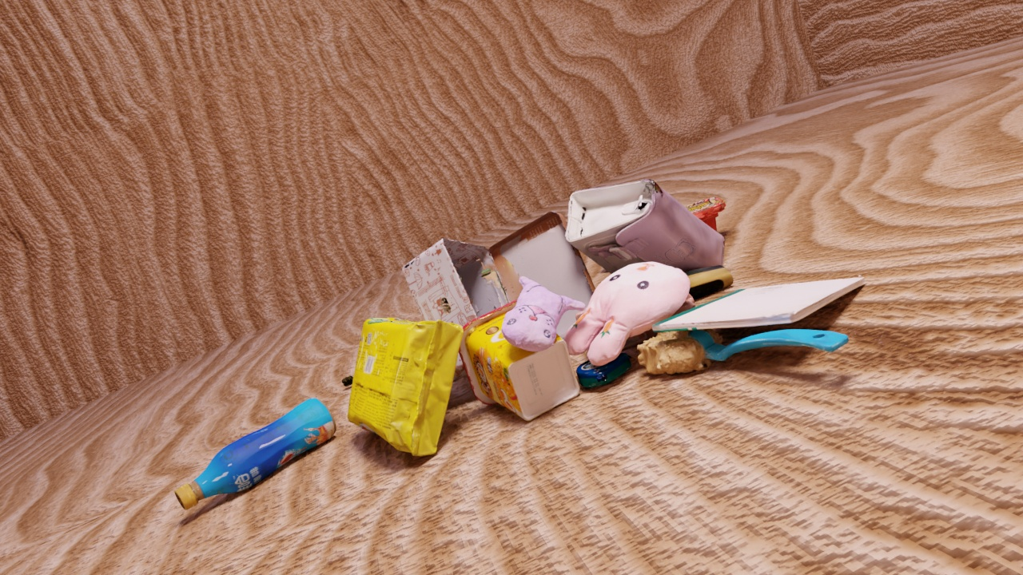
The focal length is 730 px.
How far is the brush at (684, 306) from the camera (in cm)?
91.5
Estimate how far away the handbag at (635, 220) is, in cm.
102.8
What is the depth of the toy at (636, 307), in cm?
85.2
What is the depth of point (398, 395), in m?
0.885
